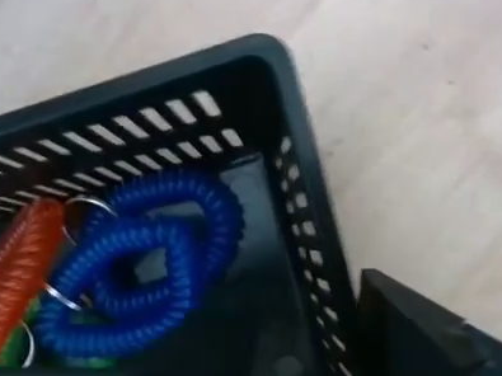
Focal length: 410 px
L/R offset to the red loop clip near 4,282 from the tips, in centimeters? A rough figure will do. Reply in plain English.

It comes to 9 cm to the left.

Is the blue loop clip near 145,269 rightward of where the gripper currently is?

no

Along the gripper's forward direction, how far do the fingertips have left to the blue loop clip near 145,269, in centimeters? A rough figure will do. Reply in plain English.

Roughly 3 cm.

